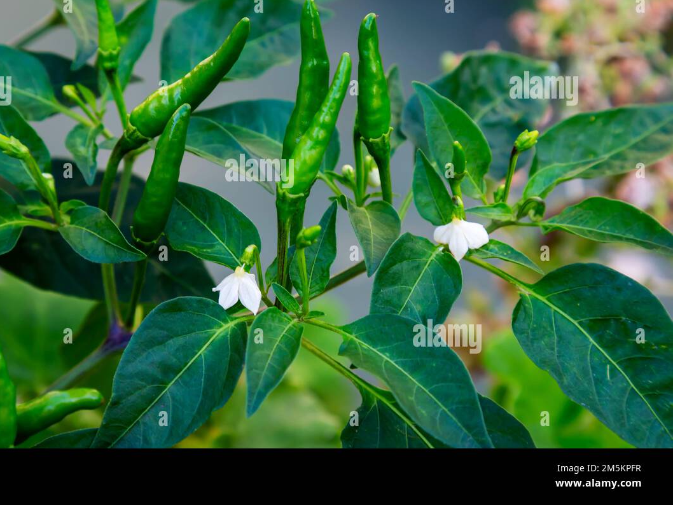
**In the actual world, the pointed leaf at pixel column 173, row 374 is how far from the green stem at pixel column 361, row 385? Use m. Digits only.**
0.055

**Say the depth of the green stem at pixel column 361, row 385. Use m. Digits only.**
0.341

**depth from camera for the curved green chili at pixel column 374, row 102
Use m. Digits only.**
0.333

